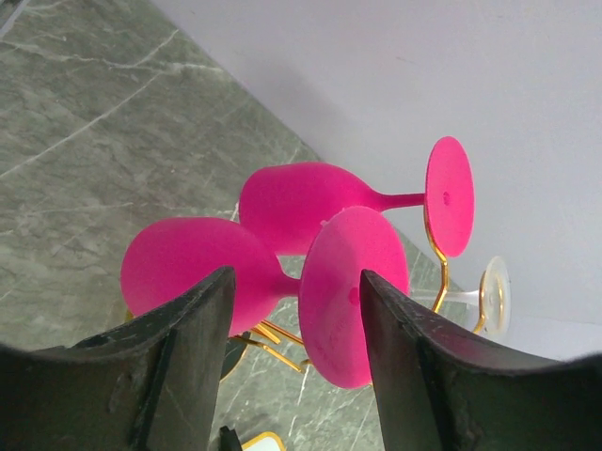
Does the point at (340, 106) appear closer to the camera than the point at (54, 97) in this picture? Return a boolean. false
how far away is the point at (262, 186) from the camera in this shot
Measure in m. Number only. 0.299
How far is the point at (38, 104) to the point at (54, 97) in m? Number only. 0.016
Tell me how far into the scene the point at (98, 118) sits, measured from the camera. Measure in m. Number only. 0.363
